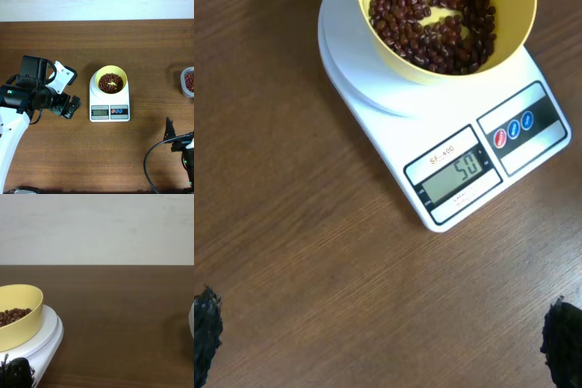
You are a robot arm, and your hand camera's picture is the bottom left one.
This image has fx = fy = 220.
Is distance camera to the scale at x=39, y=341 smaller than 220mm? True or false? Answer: false
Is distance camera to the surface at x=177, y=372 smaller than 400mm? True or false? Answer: true
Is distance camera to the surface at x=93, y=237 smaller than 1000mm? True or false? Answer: true
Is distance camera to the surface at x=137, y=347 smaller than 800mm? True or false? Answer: true
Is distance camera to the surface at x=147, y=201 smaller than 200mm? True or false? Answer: false
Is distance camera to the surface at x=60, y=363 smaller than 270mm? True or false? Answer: false
